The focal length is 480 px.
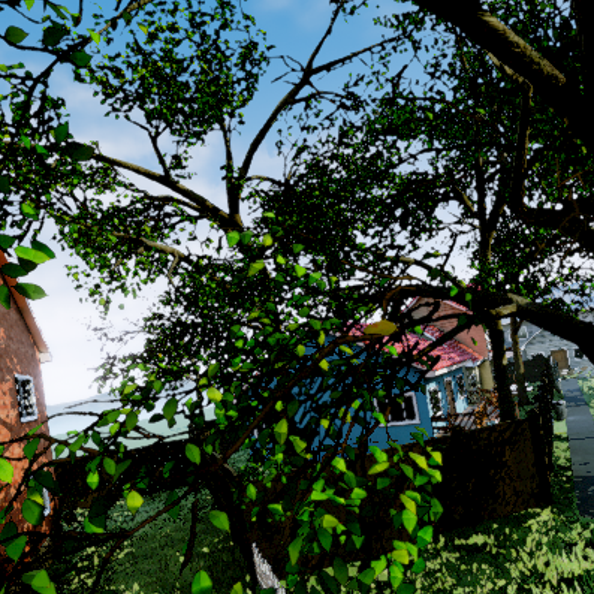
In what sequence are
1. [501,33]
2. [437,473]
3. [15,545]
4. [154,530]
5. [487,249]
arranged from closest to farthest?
[15,545] → [437,473] → [501,33] → [154,530] → [487,249]

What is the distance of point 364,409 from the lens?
333 centimetres

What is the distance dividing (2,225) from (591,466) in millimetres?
17952

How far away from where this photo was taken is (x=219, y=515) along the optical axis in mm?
1969

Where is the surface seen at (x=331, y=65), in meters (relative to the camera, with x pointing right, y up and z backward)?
(0.94, 6.02, -13.38)

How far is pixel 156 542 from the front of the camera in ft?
45.5

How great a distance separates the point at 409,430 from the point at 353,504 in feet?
64.9

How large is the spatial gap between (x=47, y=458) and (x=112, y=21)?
1545 cm

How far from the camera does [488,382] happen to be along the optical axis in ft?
119

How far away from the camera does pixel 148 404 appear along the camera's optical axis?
2799mm

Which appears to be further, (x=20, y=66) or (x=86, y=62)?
(x=20, y=66)

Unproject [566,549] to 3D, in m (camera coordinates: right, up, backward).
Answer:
(5.79, -5.46, -9.60)

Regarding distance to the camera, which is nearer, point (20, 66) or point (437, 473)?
point (437, 473)

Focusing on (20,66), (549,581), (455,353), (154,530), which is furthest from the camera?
(455,353)

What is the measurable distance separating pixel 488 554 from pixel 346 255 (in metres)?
7.82

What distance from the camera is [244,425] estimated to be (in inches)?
120

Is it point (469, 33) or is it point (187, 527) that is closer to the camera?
point (469, 33)

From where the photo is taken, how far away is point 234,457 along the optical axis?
1155 inches

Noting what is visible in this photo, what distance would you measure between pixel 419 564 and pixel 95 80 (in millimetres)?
11374

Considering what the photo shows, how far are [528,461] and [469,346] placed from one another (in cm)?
2586

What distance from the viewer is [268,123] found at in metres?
14.1

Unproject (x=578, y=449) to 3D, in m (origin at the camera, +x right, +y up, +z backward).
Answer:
(10.97, -6.02, -17.83)

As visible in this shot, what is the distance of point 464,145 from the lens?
3.97 metres
